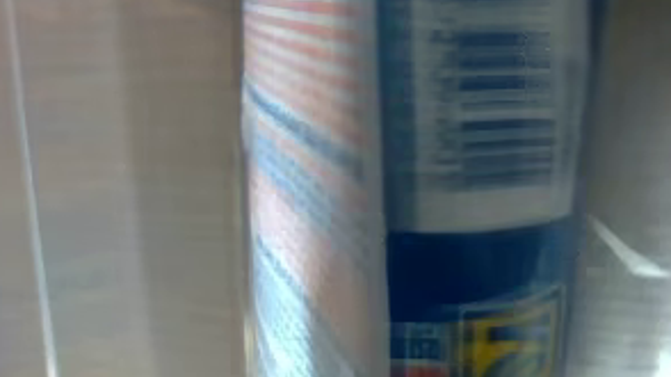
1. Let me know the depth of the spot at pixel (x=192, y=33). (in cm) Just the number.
18.9
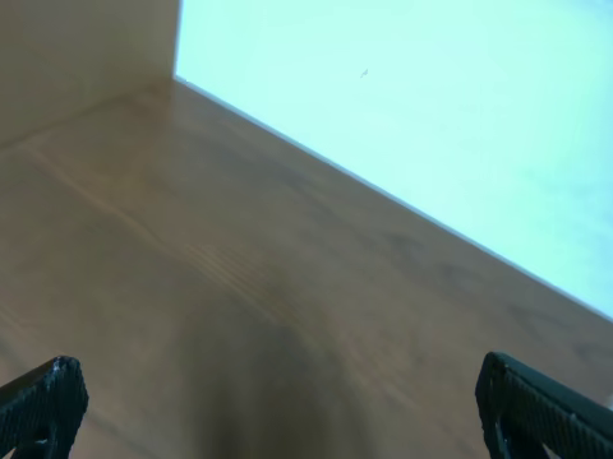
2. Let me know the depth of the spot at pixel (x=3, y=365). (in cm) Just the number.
35.3
